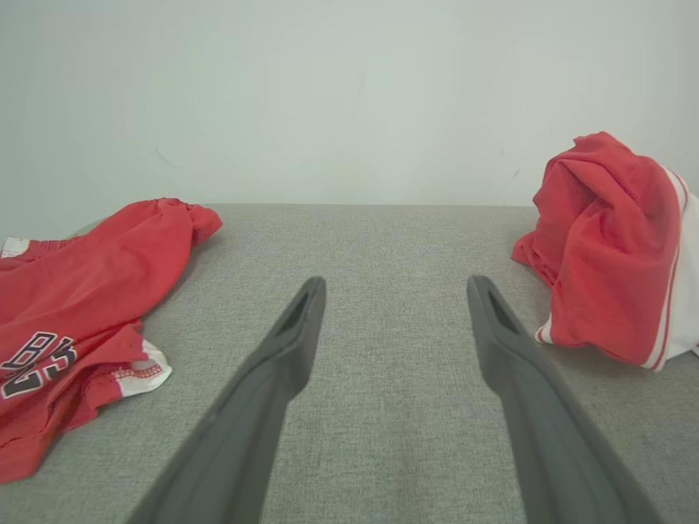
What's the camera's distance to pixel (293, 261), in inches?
13 in
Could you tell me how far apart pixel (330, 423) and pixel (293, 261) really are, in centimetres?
17 cm
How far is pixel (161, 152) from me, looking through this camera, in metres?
0.60 m
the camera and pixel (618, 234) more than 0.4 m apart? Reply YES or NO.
NO
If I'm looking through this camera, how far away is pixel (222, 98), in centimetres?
56 cm
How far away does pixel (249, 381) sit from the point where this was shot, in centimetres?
7 cm
